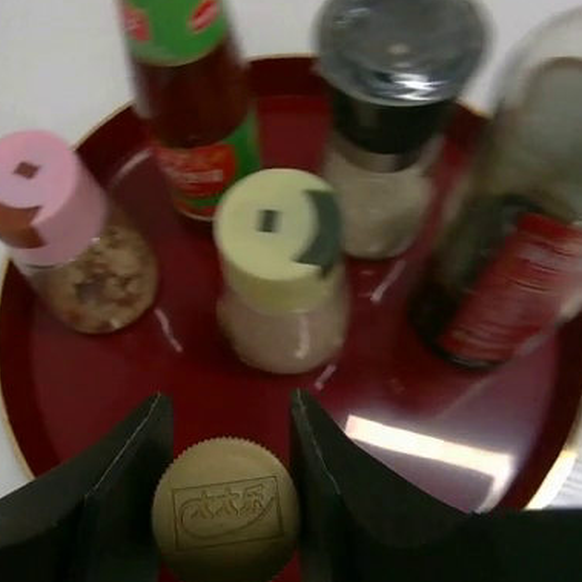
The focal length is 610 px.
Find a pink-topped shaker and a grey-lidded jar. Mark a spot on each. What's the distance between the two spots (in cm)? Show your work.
Pink-topped shaker: at (74, 244), depth ≈ 25.3 cm
Grey-lidded jar: at (398, 34), depth ≈ 21.4 cm
Gap across the image ≈ 14.5 cm
Depth gap = 25.3 - 21.4 = 3.9 cm
Total distance = √(gap across the image² + depth gap²) = √(14.5² + 3.9²) = 15.0 cm
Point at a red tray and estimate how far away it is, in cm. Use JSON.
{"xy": [484, 453], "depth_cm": 29.1}
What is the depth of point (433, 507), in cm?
7.8
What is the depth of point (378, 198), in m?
0.275
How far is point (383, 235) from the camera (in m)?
0.304
